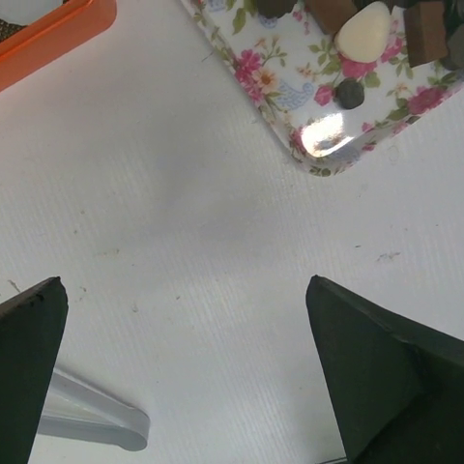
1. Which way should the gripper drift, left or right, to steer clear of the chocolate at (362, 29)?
left
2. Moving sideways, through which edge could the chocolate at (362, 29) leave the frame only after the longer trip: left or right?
left
